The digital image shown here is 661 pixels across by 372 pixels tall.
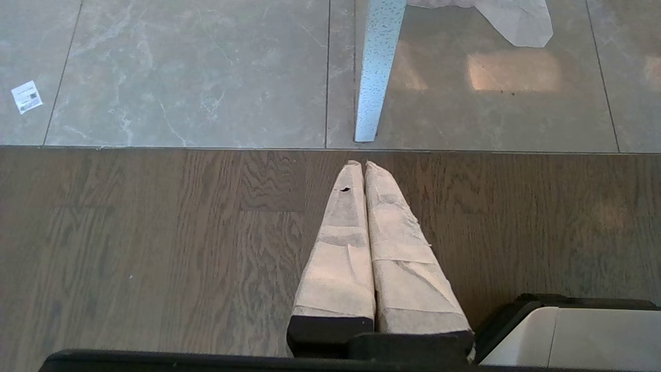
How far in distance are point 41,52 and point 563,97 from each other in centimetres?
121.5

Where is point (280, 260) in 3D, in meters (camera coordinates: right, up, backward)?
(-0.096, -0.135, -0.658)

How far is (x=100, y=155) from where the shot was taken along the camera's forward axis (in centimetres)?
72.4

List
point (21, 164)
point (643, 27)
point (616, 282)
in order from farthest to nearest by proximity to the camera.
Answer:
point (643, 27) > point (21, 164) > point (616, 282)

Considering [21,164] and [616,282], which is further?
[21,164]

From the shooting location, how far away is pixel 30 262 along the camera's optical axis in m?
0.680

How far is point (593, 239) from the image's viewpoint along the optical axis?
26.08 inches

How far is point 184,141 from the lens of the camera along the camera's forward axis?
0.729m

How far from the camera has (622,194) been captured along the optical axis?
68.3 cm

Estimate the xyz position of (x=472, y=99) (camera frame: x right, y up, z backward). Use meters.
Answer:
(0.319, 0.206, -0.743)

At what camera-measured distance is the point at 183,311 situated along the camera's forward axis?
638mm

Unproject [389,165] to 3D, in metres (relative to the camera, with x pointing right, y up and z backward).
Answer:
(0.125, 0.056, -0.704)

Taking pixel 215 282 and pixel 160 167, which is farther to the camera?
pixel 160 167

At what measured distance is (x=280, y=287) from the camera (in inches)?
25.35

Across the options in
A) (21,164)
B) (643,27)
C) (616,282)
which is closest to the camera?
(616,282)

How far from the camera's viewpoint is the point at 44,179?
2.351ft

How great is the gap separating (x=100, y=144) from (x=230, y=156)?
290 mm

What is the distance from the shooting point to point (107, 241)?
0.680m

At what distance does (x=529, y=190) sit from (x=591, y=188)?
0.130 metres

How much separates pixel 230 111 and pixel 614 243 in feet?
2.757

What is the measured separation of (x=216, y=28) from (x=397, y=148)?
1.720 feet

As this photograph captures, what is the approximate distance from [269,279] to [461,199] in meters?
0.420

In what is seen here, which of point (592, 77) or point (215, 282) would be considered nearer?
point (215, 282)
